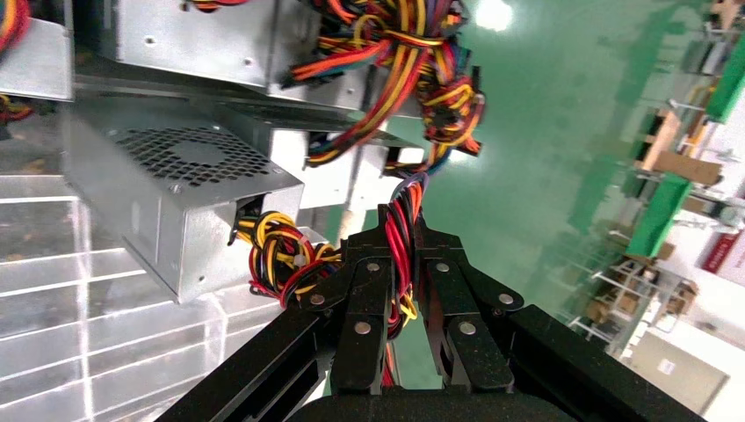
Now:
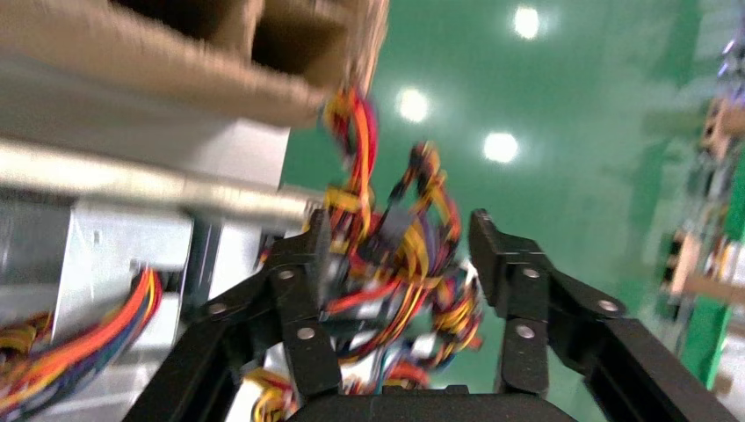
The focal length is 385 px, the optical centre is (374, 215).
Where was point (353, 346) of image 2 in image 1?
[325, 144]
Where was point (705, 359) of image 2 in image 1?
[657, 229]
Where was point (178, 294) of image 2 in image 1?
[66, 21]
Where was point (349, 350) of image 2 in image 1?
[320, 147]
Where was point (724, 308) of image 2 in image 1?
[687, 181]
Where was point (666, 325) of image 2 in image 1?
[630, 198]
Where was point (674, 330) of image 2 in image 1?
[637, 202]
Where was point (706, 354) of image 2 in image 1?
[660, 222]
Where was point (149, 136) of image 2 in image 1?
out of view
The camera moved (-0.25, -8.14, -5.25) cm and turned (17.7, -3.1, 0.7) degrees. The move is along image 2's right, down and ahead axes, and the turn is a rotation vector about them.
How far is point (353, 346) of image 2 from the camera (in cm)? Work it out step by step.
Match in image 1: (325, 144)
Lens distortion: small
Without the rotation = (325, 144) rotated by (-17.7, 3.1, -0.7) degrees = (346, 265)
Disparity in y = 265 - 346 = -81 px
Pixels from centre = 265 - 215 = 50 px
Depth = (focal length × move down - pixels from centre × move ahead) / disparity = (385 × (-8.14) - 50 × (-5.25)) / (-81) = (-3133.9 - (-262.5)) / (-81) = -2871.4 / (-81) = 35.4 cm
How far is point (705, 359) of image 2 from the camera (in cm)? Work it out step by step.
Match in image 1: (657, 229)
Lens distortion: small
Without the rotation = (657, 229) rotated by (-17.7, 3.1, -0.7) degrees = (711, 353)
Disparity in x = 711 - 705 = 6 px, too small to triangulate
Depth ≈ 336.1 cm
